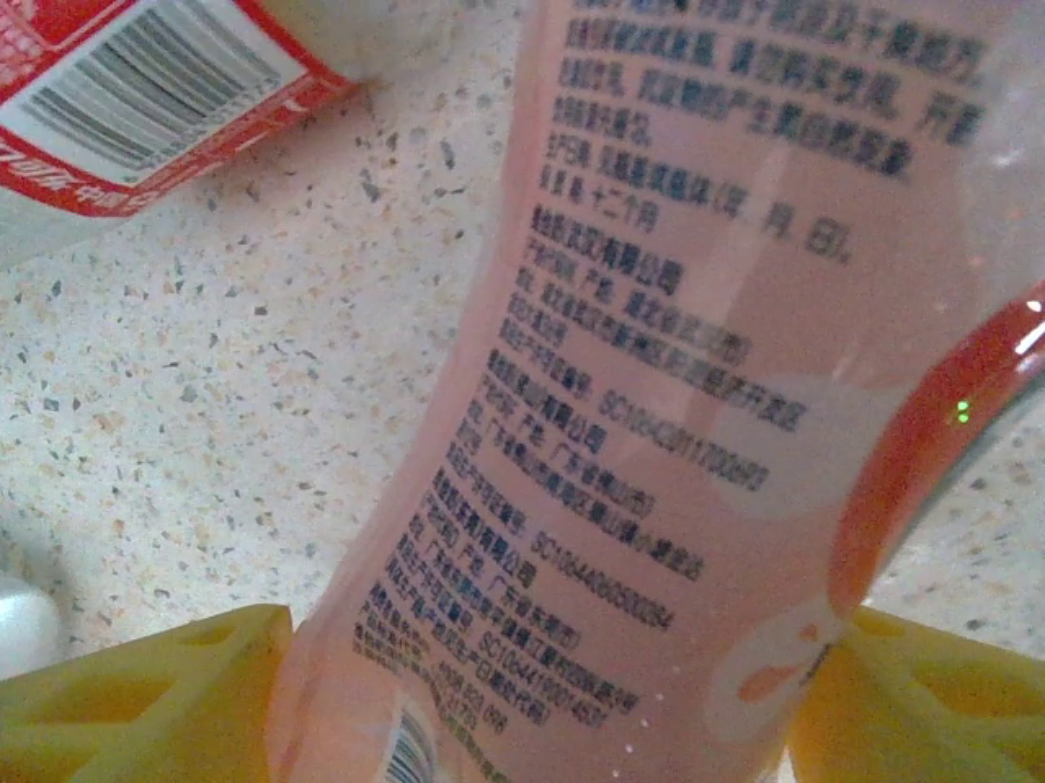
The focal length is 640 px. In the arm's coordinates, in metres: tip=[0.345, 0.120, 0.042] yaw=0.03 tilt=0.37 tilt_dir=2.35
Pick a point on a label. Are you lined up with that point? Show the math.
Label: at (128, 97)
Where the gripper would land: (575, 547)
Gap right in the image: about -0.048 m
Gap up in the image: about 0.074 m
Image right, in the arm's axes = (cos(yaw), sin(yaw)) = (cos(0.03), sin(0.03)) = (1.000, 0.030)
Image up, in the arm's axes = (-sin(yaw), cos(yaw)) = (-0.030, 1.000)
Move = gap right * image right + gap up * image up = -0.048 * (1.000, 0.030) + 0.074 * (-0.030, 1.000) = (-0.050, 0.073) m
New position = tip + move = (0.345, 0.120) + (-0.050, 0.073) = (0.295, 0.193) m
Distance to move = sqrt((-0.050)^2 + 0.073^2) = 0.088 m
Lined up (within 0.02 m)? 0.088 >= 0.02, so no
